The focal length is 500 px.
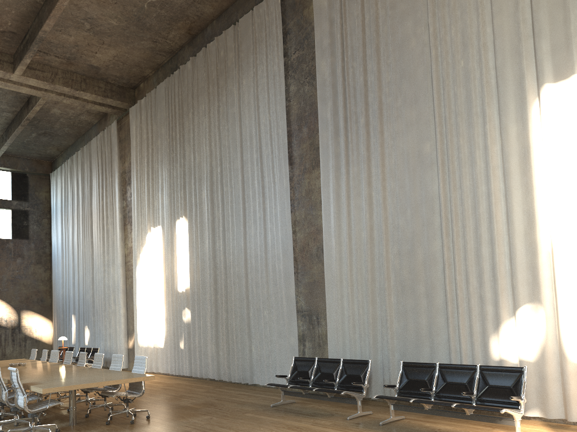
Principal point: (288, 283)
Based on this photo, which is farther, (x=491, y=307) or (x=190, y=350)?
(x=190, y=350)

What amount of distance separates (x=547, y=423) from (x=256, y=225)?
6981 millimetres

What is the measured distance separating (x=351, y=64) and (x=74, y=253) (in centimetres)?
1522

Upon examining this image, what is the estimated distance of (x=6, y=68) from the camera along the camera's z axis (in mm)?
13980

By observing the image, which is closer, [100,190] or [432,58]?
[432,58]

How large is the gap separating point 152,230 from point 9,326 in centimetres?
1134

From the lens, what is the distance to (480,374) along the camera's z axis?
635 cm

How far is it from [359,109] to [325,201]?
177 centimetres

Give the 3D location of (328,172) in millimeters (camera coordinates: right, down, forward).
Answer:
(773, -2112, 9503)

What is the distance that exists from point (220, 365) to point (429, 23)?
28.0 feet

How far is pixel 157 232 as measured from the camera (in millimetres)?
14836

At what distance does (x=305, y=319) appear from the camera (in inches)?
401

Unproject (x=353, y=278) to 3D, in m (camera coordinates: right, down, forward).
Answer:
(1.17, -0.09, 8.99)

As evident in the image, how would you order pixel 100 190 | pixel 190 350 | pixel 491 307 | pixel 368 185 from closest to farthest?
pixel 491 307 → pixel 368 185 → pixel 190 350 → pixel 100 190

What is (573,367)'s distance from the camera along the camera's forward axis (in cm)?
620

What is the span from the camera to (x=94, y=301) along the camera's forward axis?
1867 cm

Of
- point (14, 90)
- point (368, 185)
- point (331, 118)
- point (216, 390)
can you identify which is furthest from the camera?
point (14, 90)

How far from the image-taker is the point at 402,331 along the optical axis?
8.19 metres

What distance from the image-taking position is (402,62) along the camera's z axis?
27.0 ft

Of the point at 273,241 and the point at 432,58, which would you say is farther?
the point at 273,241

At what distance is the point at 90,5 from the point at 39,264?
1408 cm

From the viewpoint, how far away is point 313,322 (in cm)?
999

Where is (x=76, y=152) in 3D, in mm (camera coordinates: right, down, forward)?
(-8616, -5308, 20165)
